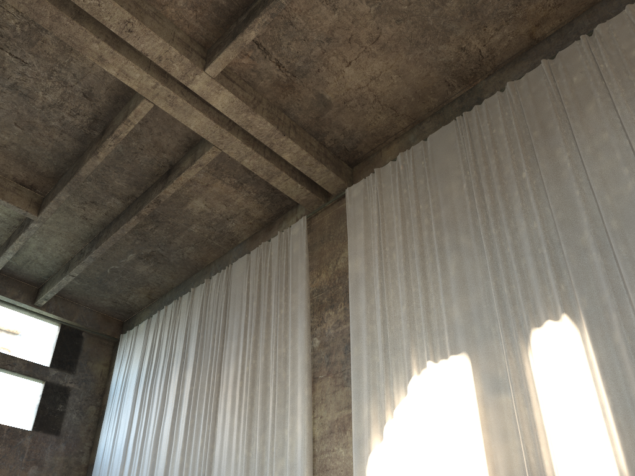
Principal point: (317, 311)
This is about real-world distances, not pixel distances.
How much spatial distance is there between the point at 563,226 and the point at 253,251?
23.3 ft

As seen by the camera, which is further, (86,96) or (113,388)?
(113,388)

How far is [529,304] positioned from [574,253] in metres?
0.82

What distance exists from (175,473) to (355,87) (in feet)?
27.2

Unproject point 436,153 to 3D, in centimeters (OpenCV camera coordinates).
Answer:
(203, -269, 925)

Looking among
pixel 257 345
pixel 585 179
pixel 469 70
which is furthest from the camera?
pixel 257 345

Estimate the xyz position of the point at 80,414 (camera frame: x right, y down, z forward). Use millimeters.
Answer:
(-6485, 2833, 14939)

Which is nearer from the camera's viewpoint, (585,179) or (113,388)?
(585,179)

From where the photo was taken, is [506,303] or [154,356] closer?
[506,303]

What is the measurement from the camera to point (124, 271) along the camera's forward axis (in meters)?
14.3

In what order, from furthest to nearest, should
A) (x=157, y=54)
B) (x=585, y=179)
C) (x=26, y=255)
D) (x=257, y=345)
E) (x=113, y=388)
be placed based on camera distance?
(x=113, y=388), (x=26, y=255), (x=257, y=345), (x=157, y=54), (x=585, y=179)

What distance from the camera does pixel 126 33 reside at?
8087mm

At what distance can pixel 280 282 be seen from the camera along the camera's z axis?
11053mm

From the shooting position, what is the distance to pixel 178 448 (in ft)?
37.8

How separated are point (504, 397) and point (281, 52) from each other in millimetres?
6442

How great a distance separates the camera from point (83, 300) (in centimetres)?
1553

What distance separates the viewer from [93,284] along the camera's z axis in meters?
14.9

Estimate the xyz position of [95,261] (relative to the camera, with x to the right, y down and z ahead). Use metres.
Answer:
(-5.66, -1.29, 13.92)

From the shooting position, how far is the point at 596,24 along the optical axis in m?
8.09

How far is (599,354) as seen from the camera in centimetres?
606

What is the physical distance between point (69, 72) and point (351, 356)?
6.76 metres

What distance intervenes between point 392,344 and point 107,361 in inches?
423

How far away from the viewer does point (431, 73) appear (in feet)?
30.4
